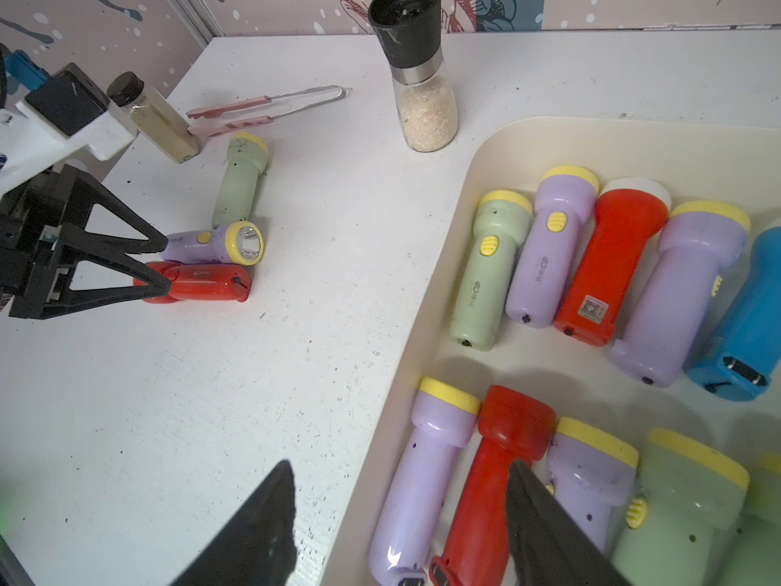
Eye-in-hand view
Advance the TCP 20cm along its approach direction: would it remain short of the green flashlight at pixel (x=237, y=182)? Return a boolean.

True

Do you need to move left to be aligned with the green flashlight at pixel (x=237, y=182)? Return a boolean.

True

